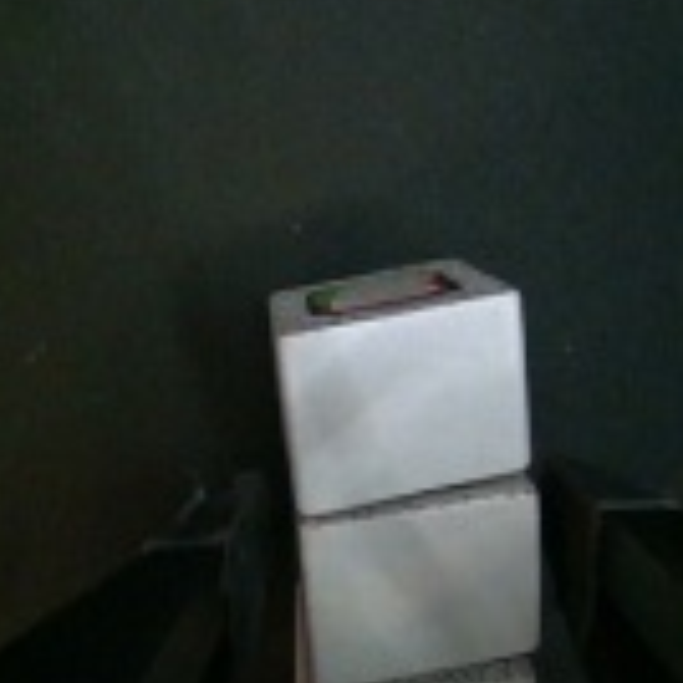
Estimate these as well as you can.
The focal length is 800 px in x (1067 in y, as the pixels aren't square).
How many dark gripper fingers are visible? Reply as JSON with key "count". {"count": 2}
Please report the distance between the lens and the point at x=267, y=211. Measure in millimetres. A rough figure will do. The distance from the camera to the point at x=267, y=211 comes out to 146 millimetres.
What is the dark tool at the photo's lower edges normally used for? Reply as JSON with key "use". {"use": "grasping and holding objects"}
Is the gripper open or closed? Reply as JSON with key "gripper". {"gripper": "open"}
